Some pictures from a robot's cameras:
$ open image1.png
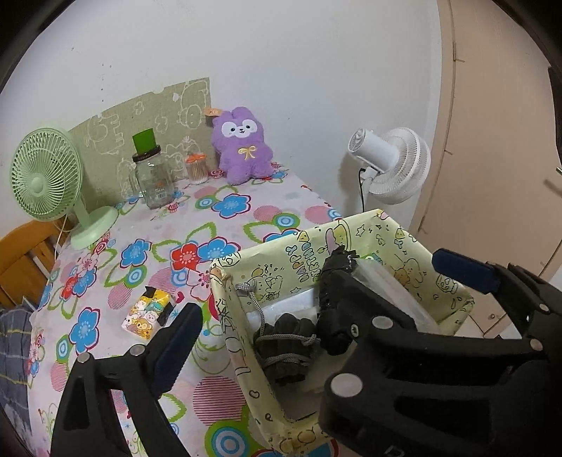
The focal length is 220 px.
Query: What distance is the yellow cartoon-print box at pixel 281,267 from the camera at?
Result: The depth is 206 mm.
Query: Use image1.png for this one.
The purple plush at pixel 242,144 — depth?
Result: Close to 466 mm.
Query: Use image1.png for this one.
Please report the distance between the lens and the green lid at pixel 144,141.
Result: Approximately 355 mm.
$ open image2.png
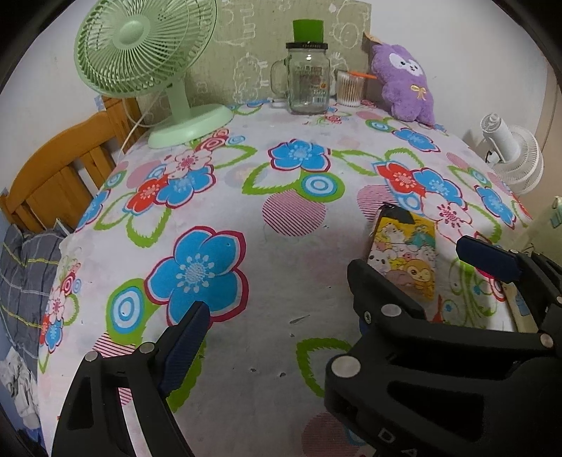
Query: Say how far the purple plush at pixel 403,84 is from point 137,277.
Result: The distance is about 518 mm.
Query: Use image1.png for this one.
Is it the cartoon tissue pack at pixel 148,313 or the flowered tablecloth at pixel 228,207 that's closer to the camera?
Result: The cartoon tissue pack, it seems.
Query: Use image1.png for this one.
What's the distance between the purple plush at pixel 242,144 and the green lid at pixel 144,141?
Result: They're about 231 mm apart.
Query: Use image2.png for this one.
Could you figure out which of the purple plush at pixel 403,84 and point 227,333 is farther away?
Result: I think the purple plush at pixel 403,84.
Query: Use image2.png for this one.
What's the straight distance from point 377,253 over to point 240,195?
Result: Best guess: 134 mm.
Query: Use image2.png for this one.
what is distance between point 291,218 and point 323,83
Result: Roughly 281 mm in a straight line.
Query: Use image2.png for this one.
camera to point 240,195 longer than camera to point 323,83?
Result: No.
